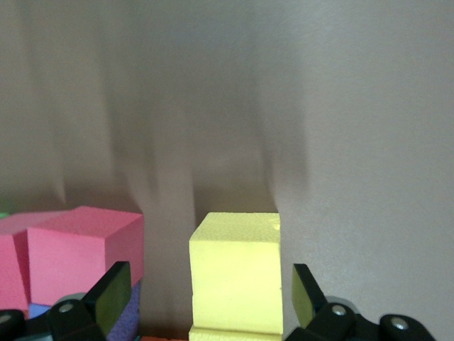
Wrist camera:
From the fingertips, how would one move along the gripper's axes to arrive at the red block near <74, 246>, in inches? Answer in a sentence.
It needs 4 inches left, 0 inches up and 1 inch forward.

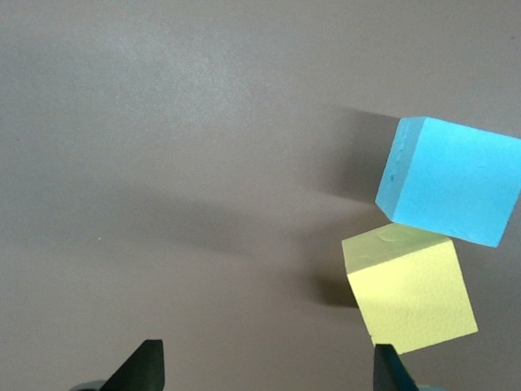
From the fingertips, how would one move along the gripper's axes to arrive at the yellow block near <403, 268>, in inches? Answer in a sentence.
It needs 3 inches right, 1 inch up and 2 inches forward.

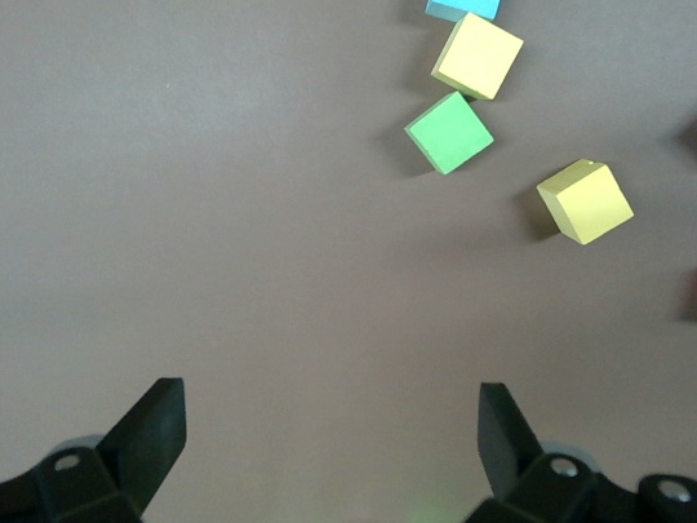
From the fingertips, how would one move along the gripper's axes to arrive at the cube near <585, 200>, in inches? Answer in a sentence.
It needs 9 inches right, 2 inches up and 14 inches forward.

